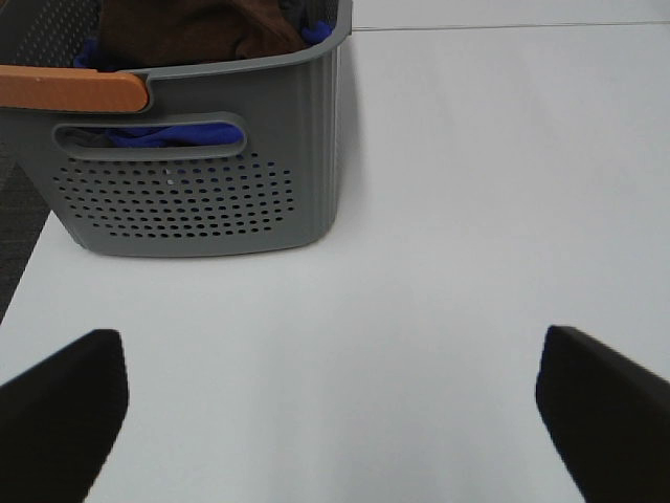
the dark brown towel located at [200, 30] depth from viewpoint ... 48.3 cm.
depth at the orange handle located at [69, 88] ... 30.0 cm.
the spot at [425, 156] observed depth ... 52.8 cm.
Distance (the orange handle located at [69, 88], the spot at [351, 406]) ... 27.2 cm.
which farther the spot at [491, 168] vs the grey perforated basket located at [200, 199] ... The spot at [491, 168].
